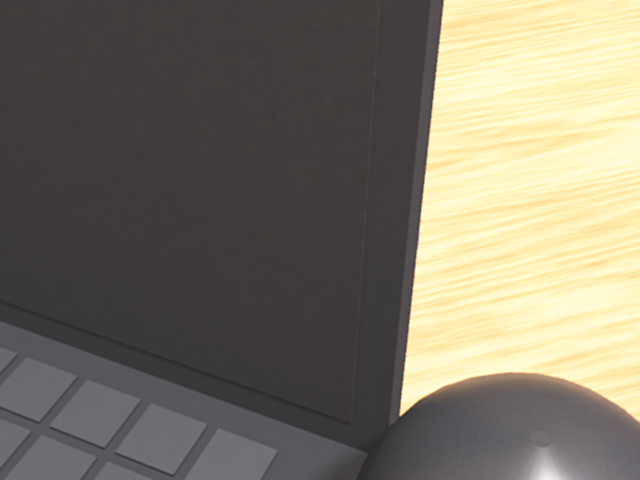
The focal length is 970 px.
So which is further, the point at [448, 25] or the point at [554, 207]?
point at [448, 25]
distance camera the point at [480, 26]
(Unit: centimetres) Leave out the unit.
40.6
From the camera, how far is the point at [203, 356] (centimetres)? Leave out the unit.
23.4
